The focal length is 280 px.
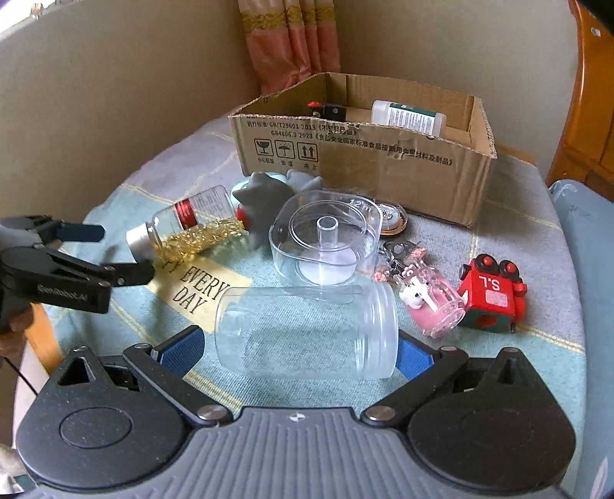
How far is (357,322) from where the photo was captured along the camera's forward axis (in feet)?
0.392

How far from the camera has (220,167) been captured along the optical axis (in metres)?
0.337

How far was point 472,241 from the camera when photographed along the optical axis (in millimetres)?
220

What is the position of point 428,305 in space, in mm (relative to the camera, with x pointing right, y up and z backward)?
(81, -26, -161)

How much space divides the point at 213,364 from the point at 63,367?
4.49 inches

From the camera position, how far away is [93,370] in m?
0.064

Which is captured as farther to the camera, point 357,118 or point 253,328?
point 357,118

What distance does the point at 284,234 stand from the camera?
7.63 inches

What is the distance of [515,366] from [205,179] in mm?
338

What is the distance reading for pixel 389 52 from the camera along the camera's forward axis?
0.699m

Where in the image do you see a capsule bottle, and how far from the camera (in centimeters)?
(192, 227), 20.8 centimeters

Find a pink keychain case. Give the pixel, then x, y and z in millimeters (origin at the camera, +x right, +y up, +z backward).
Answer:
[434, 303], at (83, -25, -159)

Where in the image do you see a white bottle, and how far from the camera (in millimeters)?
[409,115], 271 millimeters

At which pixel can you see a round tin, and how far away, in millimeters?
(392, 215), 232 millimeters

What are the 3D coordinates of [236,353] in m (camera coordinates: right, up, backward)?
(-0.027, -0.040, -0.122)

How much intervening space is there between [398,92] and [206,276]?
0.388m

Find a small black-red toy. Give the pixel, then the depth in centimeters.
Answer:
(326, 110), 32.5 centimeters

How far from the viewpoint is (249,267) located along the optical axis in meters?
0.224

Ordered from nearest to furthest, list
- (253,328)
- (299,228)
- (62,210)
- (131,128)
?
(253,328)
(299,228)
(62,210)
(131,128)

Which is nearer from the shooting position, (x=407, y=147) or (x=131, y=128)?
(x=407, y=147)

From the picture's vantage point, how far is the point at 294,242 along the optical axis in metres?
0.190

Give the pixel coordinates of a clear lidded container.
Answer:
(326, 238)

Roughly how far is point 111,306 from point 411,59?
973 millimetres
